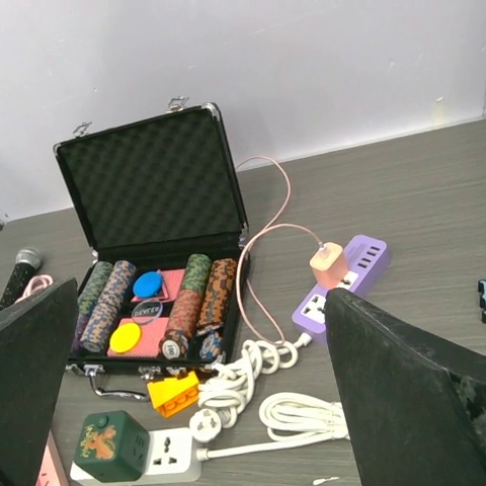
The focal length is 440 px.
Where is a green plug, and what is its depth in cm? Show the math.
Position in the image: (111, 453)
Edge pixels: (80, 438), (146, 455)
Apparent size = sqrt((146 - 80)^2 + (455 - 438)^2) = 68 px
Real size ≈ 7.4 cm
Distance from the camera = focal length * real size / apparent size = 440 * 7.4 / 68 = 47.9 cm
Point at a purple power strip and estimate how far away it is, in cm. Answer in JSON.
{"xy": [368, 253], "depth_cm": 56.8}
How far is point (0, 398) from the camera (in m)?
0.096
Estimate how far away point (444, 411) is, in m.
0.074
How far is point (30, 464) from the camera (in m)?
0.114
